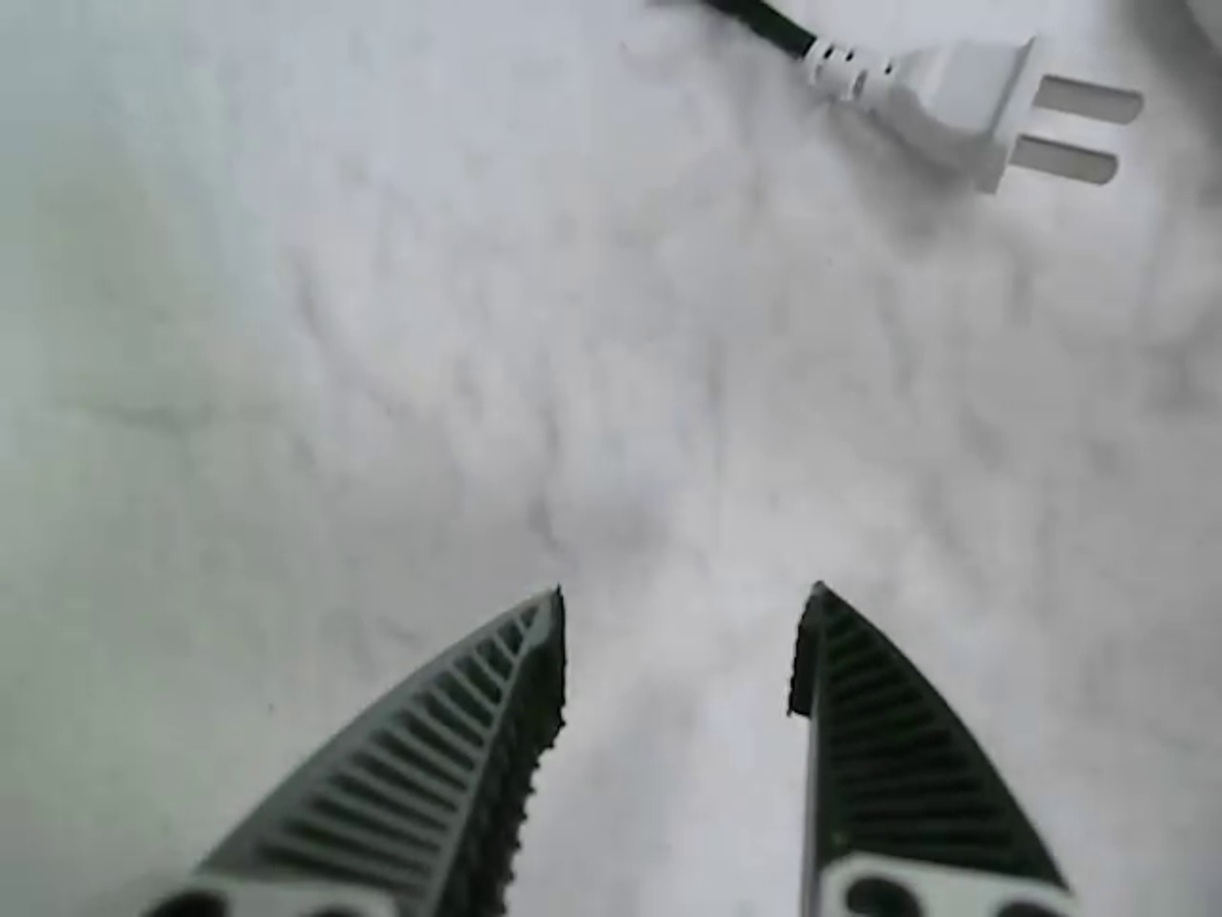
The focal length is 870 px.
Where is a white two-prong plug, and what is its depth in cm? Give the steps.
Position in the image: (957, 104)
Endpoints: (973, 42), (975, 179)
Size in pixels = sqrt((975 - 973)^2 + (179 - 42)^2) = 137 px
Physical size ≈ 1.9 cm
Depth = focal length * physical size / size in pixels = 870 * 1.9 / 137 = 12.1 cm
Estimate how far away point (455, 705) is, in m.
0.104
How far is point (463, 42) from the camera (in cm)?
14.1
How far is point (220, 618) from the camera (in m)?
0.154
